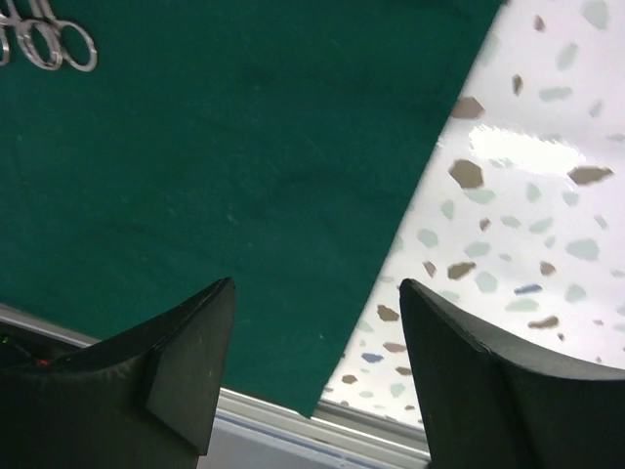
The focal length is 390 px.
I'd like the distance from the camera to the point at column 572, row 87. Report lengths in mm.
183 mm
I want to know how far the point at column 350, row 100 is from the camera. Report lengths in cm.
21.0 cm
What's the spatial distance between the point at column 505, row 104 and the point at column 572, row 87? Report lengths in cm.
3.0 cm
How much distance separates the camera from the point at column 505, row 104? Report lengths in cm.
19.4 cm
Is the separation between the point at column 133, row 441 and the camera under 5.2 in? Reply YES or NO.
YES
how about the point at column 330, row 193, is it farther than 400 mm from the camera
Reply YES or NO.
NO
